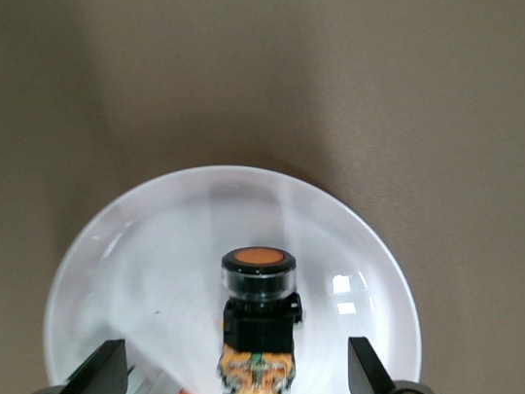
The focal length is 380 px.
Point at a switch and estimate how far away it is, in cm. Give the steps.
Pixel: (258, 308)
Edges: (223, 322), (293, 325)
Apparent size = sqrt((293 - 223)**2 + (325 - 322)**2) = 70 px
Real size ~ 3.2 cm
Depth = focal length * real size / apparent size = 380 * 3.2 / 70 = 17.4 cm
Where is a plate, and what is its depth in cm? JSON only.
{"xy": [356, 255], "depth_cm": 18.3}
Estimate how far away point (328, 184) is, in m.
0.19
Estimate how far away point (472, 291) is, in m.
0.19
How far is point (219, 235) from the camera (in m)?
0.19
